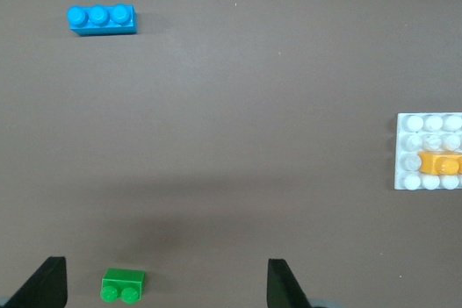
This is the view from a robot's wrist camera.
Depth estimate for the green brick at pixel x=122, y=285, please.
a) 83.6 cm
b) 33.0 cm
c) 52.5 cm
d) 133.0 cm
c
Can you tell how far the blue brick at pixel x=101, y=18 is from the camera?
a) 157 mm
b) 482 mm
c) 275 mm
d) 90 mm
b
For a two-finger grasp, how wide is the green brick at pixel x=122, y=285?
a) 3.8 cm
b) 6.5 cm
b
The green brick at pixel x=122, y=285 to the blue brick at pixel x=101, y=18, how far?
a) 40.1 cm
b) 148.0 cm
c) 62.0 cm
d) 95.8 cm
a
